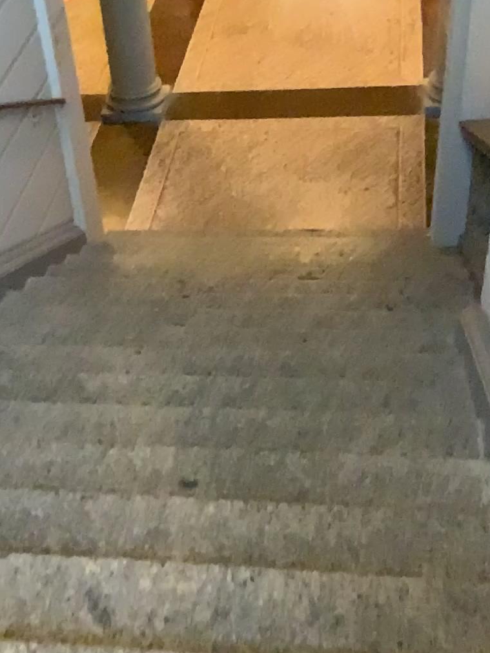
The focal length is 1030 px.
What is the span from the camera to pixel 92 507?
2.64 meters

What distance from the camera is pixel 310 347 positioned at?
4.06 m

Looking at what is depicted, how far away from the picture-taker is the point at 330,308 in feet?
15.2

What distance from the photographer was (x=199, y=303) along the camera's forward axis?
483 centimetres

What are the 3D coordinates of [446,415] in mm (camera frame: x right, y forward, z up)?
(643, 3333, -286)

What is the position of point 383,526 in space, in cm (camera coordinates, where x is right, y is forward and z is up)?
(34, 255, -49)

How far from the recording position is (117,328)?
174 inches

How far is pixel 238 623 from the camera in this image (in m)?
2.08

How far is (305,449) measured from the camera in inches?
120

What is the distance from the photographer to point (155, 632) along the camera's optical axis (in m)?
2.05

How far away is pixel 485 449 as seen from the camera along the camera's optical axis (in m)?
3.06
